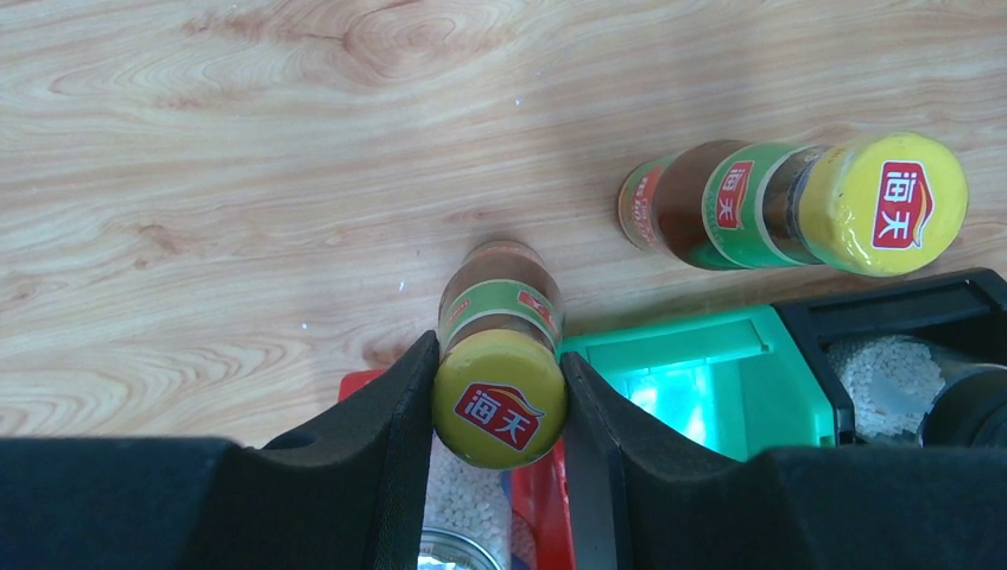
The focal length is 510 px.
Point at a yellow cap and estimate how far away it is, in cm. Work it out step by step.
Location: (498, 382)
Opposite edges: (499, 329), (499, 468)
Span in pixels = 468 − 329 = 139 px
Actual span ≈ 3.3 cm
Depth = focal length × actual span / span in pixels = 510 × 3.3 / 139 = 12.1 cm
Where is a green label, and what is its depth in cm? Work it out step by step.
Location: (739, 181)
Opposite edges: (751, 267), (755, 144)
Span in pixels = √((755 − 751)² + (267 − 144)²) = 123 px
Actual span ≈ 3.9 cm
Depth = focal length × actual span / span in pixels = 510 × 3.9 / 123 = 16.2 cm
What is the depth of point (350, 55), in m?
0.284
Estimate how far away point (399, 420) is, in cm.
9.3
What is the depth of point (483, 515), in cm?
20.0
